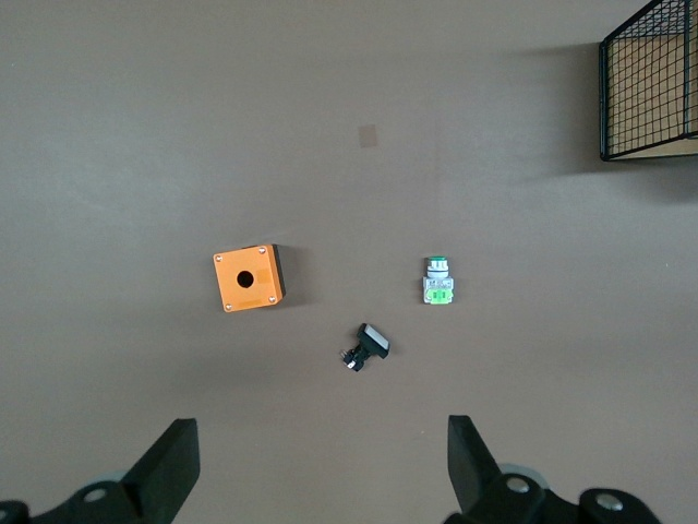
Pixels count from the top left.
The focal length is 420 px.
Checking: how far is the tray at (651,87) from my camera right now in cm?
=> 50.8
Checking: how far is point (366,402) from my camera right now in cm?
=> 61.5
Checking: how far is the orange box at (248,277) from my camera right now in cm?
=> 54.9
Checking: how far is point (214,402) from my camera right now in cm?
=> 62.0
